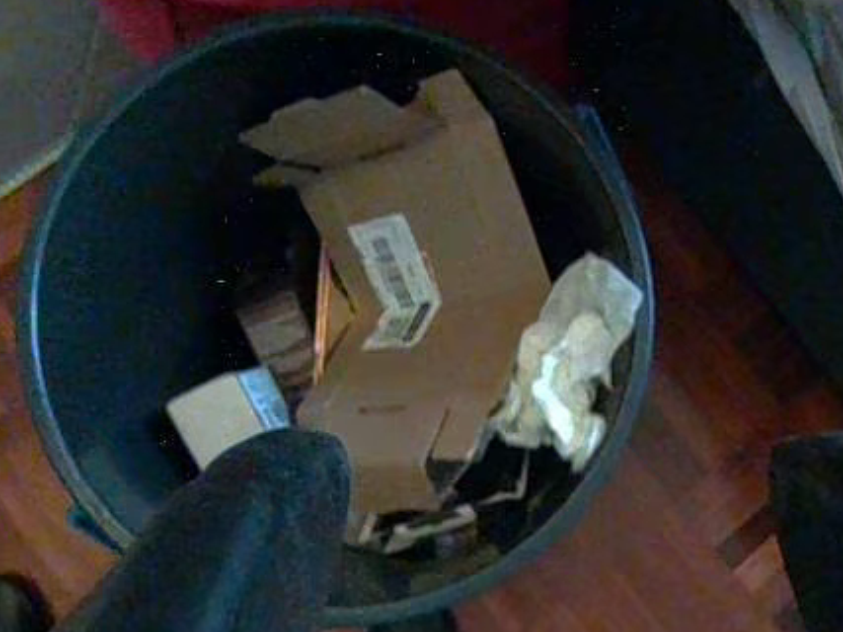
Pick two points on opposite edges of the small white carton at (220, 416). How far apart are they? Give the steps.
Real size ≈ 5.9 cm
Edges: (180, 437), (278, 388)
Apparent size = √((278 − 180)² + (437 − 388)²) = 110 px
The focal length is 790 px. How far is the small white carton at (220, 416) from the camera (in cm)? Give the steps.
Distance = focal length × real size ÷ apparent size = 790 × 5.9 ÷ 110 = 42.4 cm
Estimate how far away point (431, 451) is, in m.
0.423
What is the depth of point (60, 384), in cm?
36.1
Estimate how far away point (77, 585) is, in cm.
63.6
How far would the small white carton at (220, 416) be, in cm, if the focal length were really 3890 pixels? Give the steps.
Distance = focal length × real size ÷ apparent size = 3890 × 5.9 ÷ 110 = 208.6 cm
